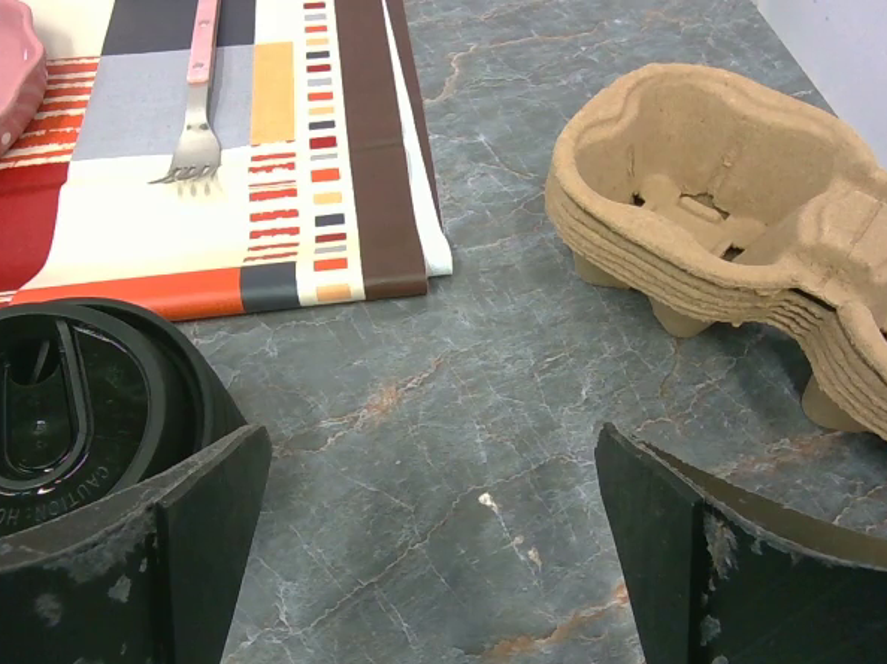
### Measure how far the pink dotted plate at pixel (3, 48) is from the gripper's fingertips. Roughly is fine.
The gap is 37 centimeters.

